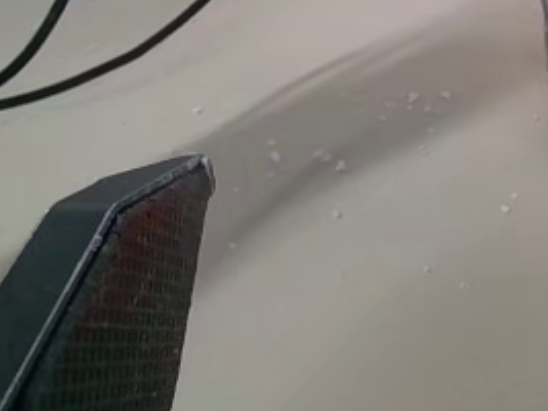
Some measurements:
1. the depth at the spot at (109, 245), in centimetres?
Looks like 7.4 cm.
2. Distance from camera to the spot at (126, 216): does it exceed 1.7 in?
Yes.
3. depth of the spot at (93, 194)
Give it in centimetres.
Looks like 8.6 cm.
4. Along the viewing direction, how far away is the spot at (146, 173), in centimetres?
Approximately 9.3 cm.
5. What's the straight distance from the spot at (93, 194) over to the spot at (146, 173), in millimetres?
Close to 9 mm.
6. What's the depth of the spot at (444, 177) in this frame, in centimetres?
About 39.6 cm.
